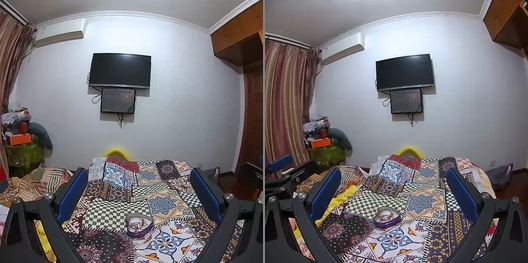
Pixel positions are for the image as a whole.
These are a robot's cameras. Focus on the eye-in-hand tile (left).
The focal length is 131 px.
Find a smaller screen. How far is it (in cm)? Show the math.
Location: (118, 100)
Edge pixels: (101, 100), (134, 101)
Size in the image = √((134 - 101)² + (101 - 100)²) = 33 px
Real size ≈ 38.3 cm
Depth = focal length × real size / size in the image = 131 × 38.3 / 33 = 152.0 cm
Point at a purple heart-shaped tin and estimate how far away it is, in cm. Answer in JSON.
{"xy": [139, 225], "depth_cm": 36.2}
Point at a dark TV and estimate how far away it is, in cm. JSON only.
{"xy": [120, 70], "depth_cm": 139.1}
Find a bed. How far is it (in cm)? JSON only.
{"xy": [173, 237], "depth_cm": 28.3}
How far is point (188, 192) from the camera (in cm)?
61.8
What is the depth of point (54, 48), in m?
1.27
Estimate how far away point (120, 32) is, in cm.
136.8
